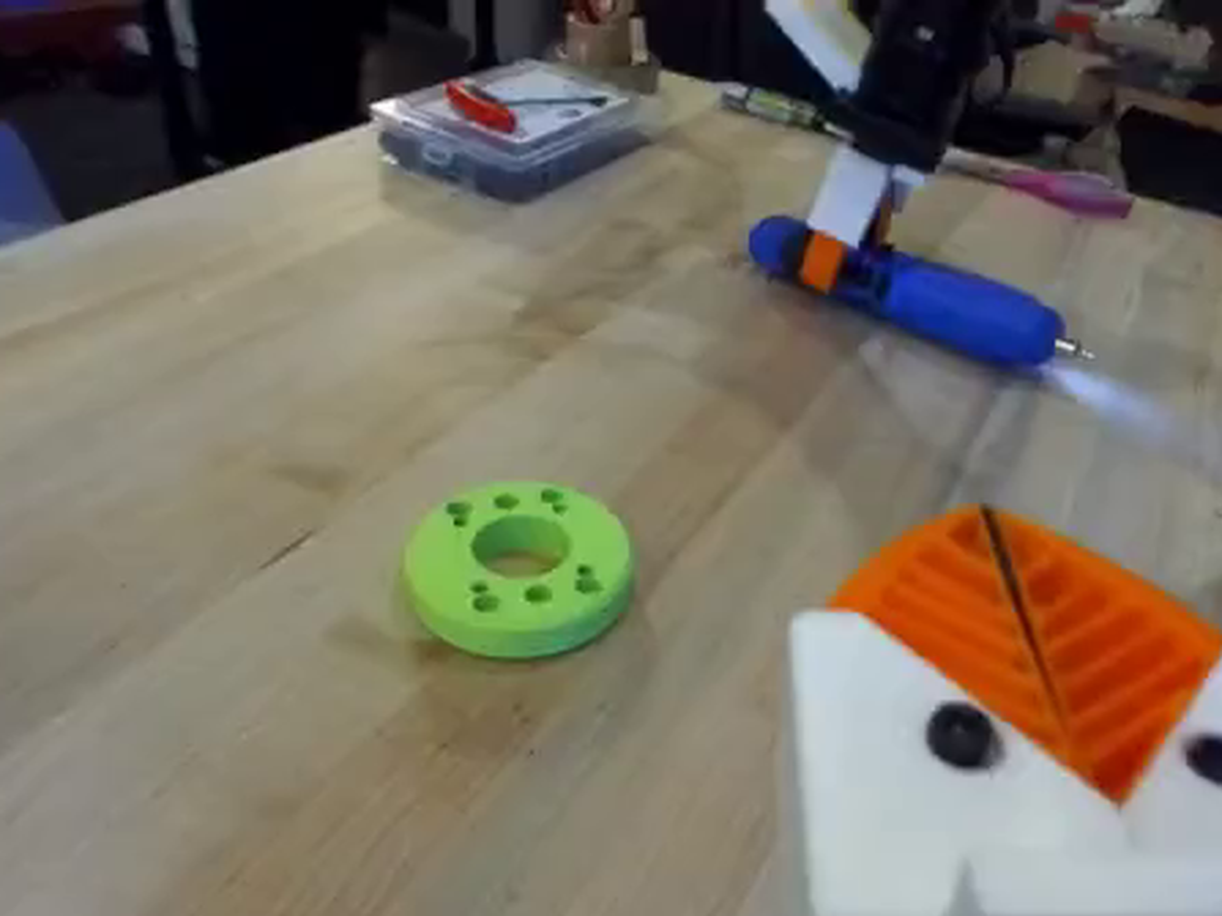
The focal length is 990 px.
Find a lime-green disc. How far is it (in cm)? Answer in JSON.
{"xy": [520, 550], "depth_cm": 41.4}
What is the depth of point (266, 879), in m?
0.294
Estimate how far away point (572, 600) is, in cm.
37.3
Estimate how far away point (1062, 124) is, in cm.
142.2
